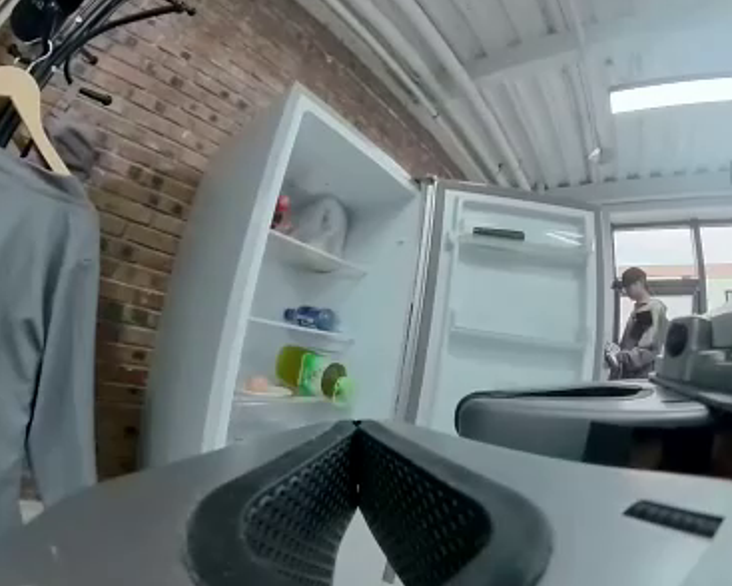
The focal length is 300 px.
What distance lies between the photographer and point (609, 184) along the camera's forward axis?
8.316 ft

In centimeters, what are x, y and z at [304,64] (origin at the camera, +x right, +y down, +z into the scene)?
(-28.1, -104.0, 113.7)

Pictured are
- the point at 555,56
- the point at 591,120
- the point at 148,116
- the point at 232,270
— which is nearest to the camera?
the point at 232,270

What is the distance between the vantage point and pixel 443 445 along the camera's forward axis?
8.8 cm

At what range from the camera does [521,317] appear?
26.15 inches

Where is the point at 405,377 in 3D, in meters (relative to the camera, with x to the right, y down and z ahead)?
(0.096, 0.206, 0.716)

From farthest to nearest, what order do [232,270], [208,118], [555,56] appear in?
[555,56]
[208,118]
[232,270]

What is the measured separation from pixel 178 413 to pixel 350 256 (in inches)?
24.59

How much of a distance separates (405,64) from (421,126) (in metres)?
0.495

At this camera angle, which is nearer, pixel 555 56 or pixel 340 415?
pixel 340 415

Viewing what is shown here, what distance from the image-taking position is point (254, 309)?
2.931ft

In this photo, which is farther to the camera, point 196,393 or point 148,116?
point 148,116

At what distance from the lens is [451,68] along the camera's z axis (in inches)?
54.48

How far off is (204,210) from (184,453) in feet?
1.861

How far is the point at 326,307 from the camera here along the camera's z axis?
0.941 metres

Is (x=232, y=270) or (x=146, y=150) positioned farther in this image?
(x=146, y=150)

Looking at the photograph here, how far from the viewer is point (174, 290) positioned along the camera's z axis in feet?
2.326

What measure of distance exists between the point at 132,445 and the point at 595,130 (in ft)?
10.830

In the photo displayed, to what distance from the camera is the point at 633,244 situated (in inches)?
102.78

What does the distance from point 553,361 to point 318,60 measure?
60.82 inches

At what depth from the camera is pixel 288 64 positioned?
3.518ft

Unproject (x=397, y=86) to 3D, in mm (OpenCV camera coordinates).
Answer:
(203, -1271, 1607)

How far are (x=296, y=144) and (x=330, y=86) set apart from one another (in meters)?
0.909
